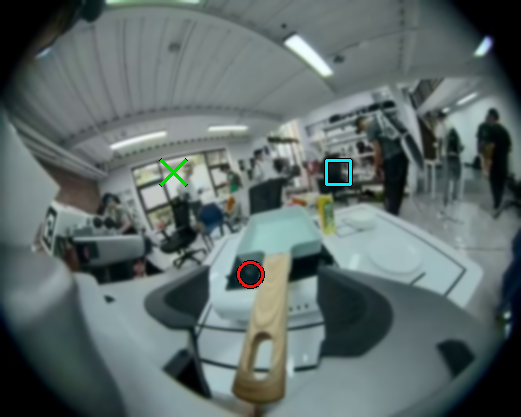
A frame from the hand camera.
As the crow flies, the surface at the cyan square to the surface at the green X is 4.9 m.
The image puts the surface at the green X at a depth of 3.7 m.
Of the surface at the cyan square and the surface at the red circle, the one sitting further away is the surface at the cyan square.
